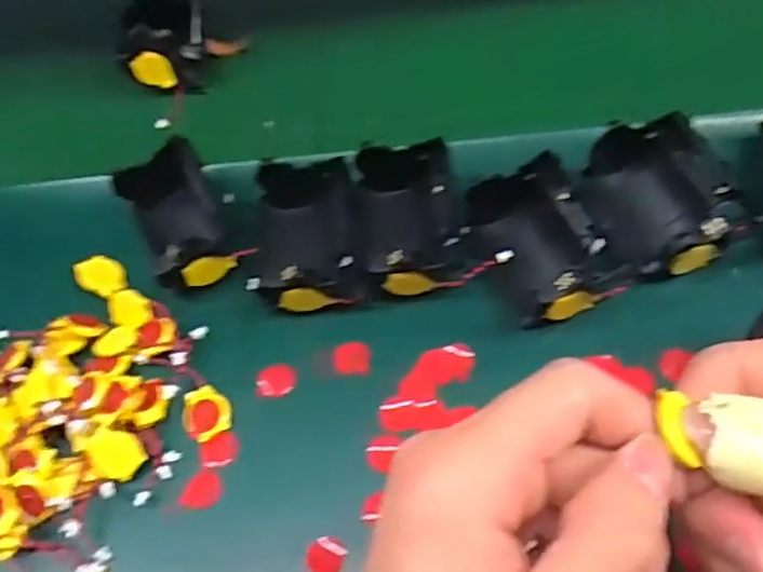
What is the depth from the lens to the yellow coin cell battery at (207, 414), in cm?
32.2
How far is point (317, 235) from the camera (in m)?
0.326
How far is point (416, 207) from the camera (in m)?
0.321
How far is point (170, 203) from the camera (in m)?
0.335
